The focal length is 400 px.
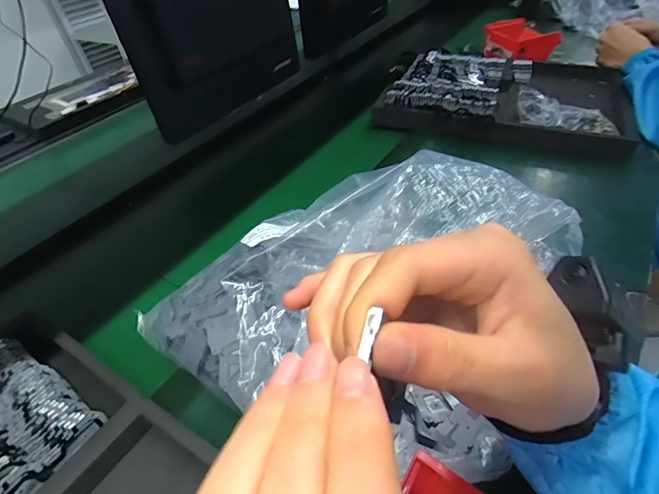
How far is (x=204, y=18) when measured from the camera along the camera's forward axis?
0.628m

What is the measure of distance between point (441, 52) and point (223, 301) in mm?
726

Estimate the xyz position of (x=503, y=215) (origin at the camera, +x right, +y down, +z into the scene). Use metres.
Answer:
(0.122, -0.022, 0.277)

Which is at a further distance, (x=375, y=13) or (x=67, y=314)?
(x=375, y=13)

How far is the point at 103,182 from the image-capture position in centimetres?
87.5

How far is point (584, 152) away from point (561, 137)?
0.042 m

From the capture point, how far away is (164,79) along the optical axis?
0.611m

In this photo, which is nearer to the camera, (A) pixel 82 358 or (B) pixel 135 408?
(B) pixel 135 408

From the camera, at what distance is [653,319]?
1.267 meters

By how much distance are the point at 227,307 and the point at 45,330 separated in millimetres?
220

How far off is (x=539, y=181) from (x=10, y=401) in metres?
0.726

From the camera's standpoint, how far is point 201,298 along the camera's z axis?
41.8 cm

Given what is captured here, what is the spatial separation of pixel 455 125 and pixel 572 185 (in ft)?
0.678

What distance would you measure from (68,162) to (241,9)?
48.0cm

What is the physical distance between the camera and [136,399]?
0.357 m

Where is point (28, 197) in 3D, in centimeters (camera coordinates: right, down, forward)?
(-61.1, -10.0, 82.0)

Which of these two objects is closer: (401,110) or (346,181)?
(346,181)

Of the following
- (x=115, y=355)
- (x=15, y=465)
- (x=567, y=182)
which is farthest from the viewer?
(x=567, y=182)

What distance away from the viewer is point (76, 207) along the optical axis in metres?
0.876

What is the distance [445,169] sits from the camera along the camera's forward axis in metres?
0.304

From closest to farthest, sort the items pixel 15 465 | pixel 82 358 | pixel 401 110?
pixel 15 465 → pixel 82 358 → pixel 401 110

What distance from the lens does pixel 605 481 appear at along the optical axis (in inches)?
8.76

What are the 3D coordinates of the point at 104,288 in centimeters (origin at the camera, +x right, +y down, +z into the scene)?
(-48.3, 8.9, 87.1)
